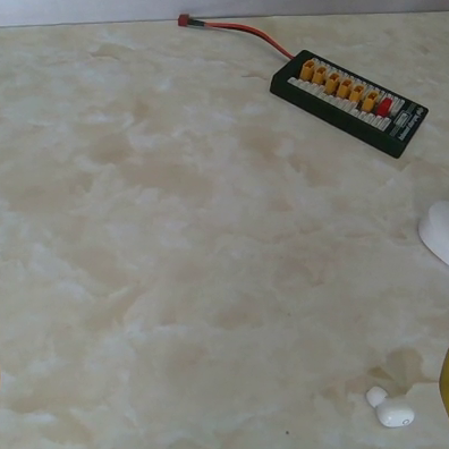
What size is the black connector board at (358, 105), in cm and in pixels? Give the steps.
Actual size: about 14.2 cm
Edge pixels: (281, 68), (413, 133)
Size in pixels = sqrt((413 - 281)^2 + (133 - 68)^2) = 147 px
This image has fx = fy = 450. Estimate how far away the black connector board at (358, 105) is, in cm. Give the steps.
Depth = focal length * actual size / size in pixels = 450 * 14.2 / 147 = 43.5 cm
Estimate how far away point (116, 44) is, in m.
0.479
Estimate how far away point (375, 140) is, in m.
0.411
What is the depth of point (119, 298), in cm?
30.0
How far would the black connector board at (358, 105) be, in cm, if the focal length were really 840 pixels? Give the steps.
Depth = focal length * actual size / size in pixels = 840 * 14.2 / 147 = 81.1 cm
